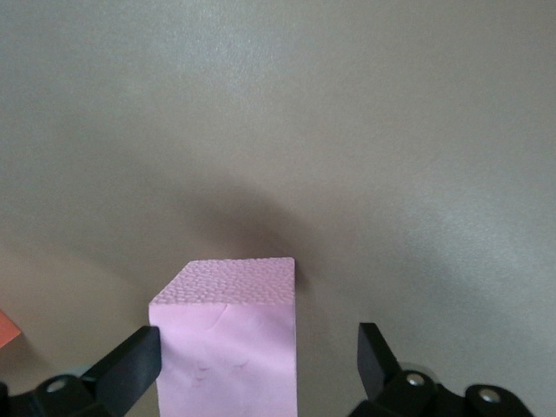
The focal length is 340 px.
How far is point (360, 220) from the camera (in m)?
0.185
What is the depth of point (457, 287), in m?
0.191
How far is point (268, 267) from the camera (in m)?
0.176
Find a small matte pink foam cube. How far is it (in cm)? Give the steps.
Location: (224, 314)
Opposite edges: (161, 339), (295, 337)
Size in the image = √((295 − 161)² + (339 − 337)²) = 134 px
Real size ≈ 5.4 cm
Distance from the camera = focal length × real size ÷ size in the image = 340 × 5.4 ÷ 134 = 13.7 cm
